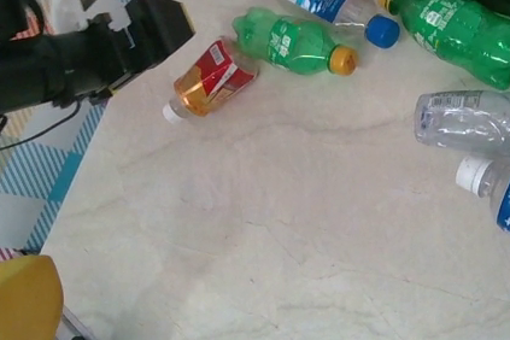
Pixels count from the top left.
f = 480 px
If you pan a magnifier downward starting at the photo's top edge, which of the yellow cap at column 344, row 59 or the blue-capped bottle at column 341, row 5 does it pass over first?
the blue-capped bottle
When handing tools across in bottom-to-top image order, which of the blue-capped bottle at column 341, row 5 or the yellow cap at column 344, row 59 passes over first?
the yellow cap
